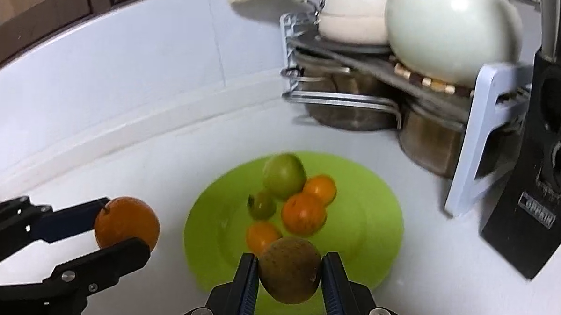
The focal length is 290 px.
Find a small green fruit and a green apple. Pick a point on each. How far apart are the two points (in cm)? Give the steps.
Small green fruit: pixel (263, 204), depth ≈ 29.6 cm
Green apple: pixel (284, 175), depth ≈ 30.4 cm
Difference in the image plane ≈ 3.7 cm
Depth difference = 30.4 − 29.6 = 0.8 cm
Straight-line distance = √(difference in the image plane² + depth difference²) = √(3.7² + 0.8²) = 3.8 cm
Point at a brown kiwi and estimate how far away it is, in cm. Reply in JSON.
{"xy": [290, 271], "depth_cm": 10.9}
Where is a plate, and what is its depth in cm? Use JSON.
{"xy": [356, 230], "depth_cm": 28.1}
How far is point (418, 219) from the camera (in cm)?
29.3
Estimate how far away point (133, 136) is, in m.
0.482
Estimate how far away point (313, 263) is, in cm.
11.3
